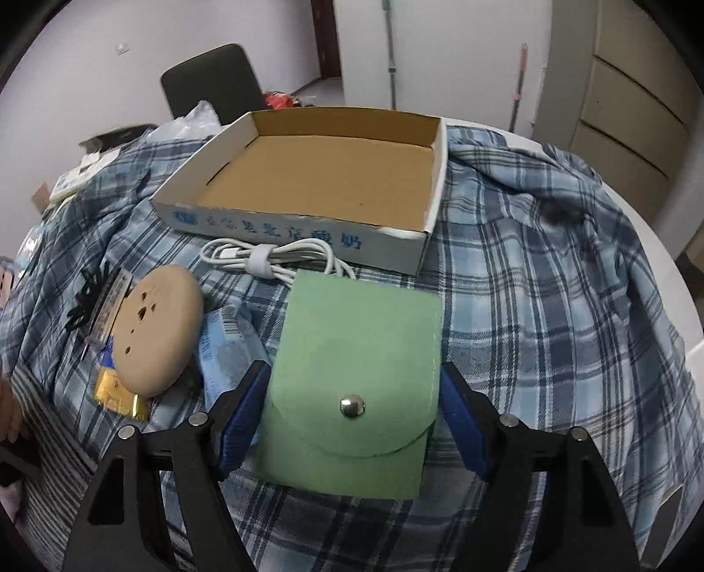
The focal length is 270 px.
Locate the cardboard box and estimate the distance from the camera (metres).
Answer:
(308, 229), 0.160 metres

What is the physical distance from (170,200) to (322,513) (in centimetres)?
27.7

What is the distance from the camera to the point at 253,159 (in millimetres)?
269

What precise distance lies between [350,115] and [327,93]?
3.242 metres

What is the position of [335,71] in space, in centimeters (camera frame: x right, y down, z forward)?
(-20.9, -316.5, 289.1)

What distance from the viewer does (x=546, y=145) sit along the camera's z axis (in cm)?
27.7

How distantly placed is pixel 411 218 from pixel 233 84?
3.343ft

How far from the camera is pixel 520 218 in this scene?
7.36 inches

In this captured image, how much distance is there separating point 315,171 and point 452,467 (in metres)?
0.259

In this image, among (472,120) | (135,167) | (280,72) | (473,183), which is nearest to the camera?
(473,183)

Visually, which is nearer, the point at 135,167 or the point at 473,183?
the point at 473,183

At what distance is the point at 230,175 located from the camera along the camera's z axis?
0.842ft

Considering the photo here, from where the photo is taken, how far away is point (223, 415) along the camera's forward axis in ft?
0.242

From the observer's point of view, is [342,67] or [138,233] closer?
[138,233]

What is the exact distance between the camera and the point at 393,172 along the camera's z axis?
23.2 centimetres

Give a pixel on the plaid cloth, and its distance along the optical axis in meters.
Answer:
(550,308), 0.146 meters

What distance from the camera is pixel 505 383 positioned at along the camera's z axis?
4.78 inches

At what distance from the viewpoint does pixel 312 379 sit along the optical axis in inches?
3.78

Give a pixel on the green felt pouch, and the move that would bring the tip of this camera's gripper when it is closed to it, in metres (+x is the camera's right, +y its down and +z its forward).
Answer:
(357,379), offset (0.001, -0.005, -0.031)

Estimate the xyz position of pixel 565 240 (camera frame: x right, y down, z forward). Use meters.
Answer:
(0.185, -0.046, 0.176)
